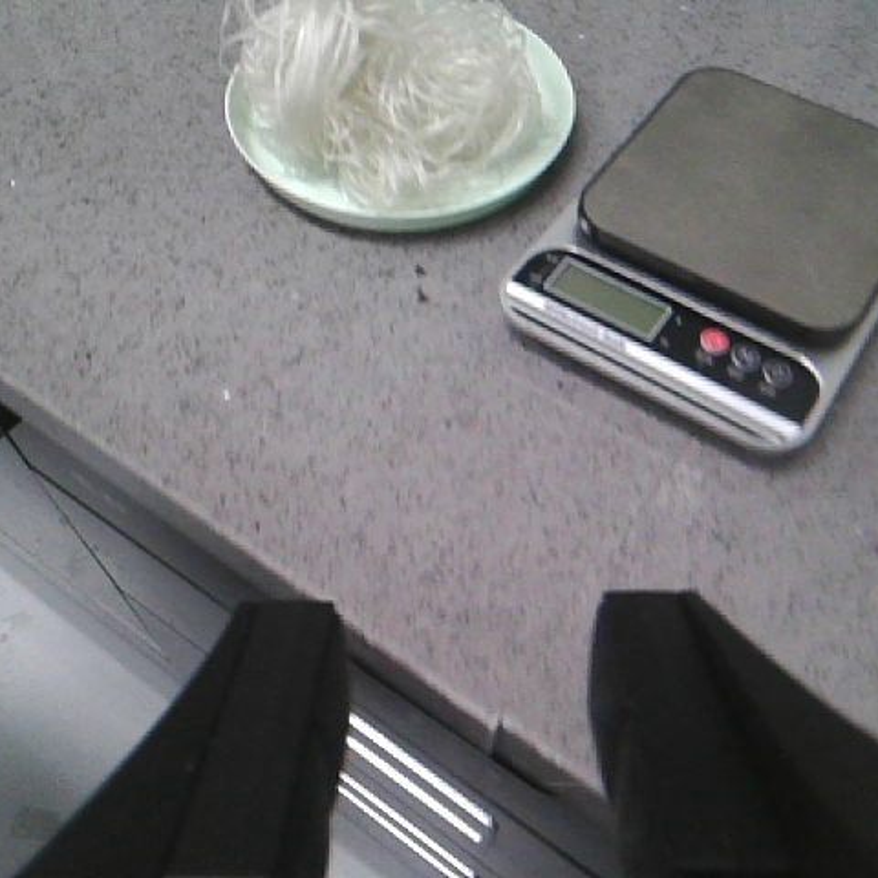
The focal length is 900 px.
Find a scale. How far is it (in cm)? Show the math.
Location: (719, 273)
Edge pixels: (599, 173), (875, 321)
Span in pixels = sqrt((875 - 599)^2 + (321 - 173)^2) = 313 px
Real span: about 13.9 cm
Depth = focal length * real span / span in pixels = 900 * 13.9 / 313 = 40.0 cm
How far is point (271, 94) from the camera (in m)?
0.444
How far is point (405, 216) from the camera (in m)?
0.431
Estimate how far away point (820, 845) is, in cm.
7.0
